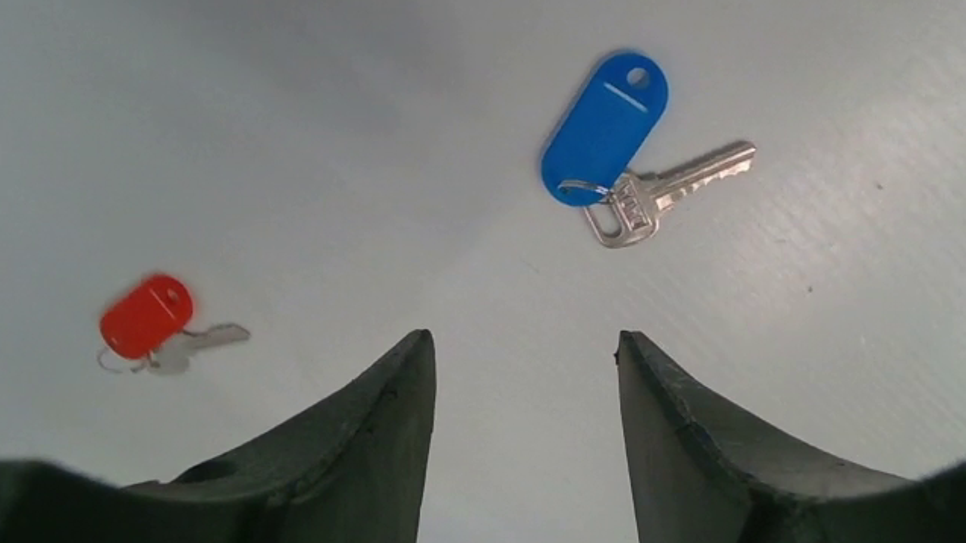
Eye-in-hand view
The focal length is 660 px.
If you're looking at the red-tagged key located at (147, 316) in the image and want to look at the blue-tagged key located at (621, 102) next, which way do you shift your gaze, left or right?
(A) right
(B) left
(A)

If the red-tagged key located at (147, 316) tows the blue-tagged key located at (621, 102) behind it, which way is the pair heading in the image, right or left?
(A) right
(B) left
(B)

